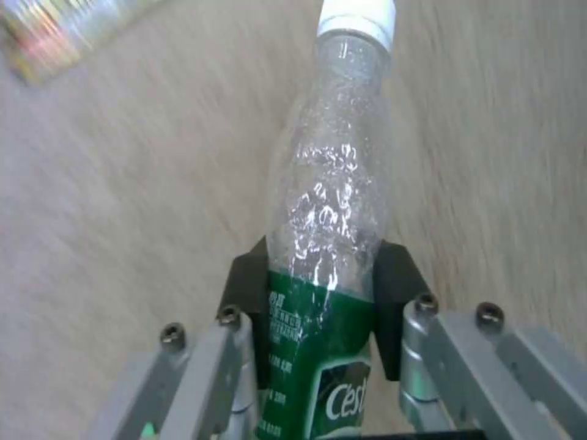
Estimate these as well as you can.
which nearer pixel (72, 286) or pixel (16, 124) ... pixel (72, 286)
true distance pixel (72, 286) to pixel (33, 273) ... 3.8 cm
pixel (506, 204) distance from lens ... 19.7 cm
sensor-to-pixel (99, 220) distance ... 23.6 cm
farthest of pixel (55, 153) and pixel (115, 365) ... pixel (55, 153)
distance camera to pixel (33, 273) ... 23.4 cm
